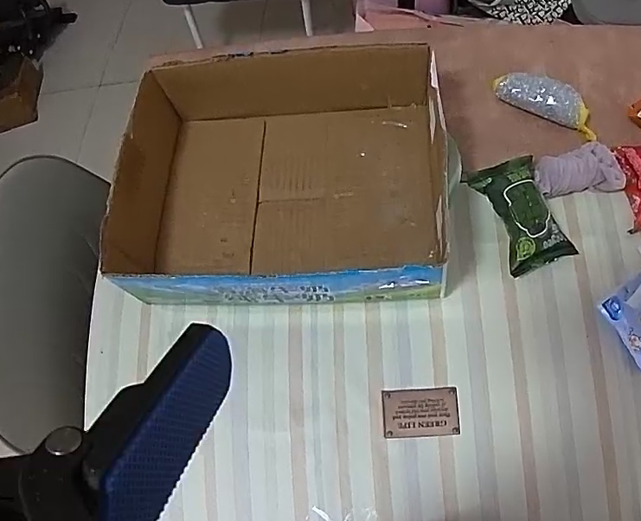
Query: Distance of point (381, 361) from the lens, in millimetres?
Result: Around 459 millimetres.
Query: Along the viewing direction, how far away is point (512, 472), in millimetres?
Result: Somewhere near 404 millimetres.
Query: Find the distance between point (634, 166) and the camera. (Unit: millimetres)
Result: Depth: 460 millimetres.
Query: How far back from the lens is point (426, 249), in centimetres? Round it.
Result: Point (426, 249) sits about 48 centimetres away.
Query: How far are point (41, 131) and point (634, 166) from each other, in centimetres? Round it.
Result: Around 181 centimetres.
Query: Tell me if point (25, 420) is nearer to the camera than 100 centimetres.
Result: Yes
